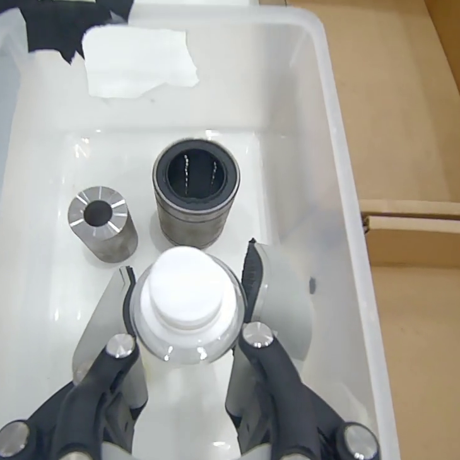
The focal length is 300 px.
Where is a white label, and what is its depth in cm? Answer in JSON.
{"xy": [141, 65], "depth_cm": 20.4}
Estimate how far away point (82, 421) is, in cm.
6.8
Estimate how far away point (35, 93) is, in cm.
21.5
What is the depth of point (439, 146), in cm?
27.1
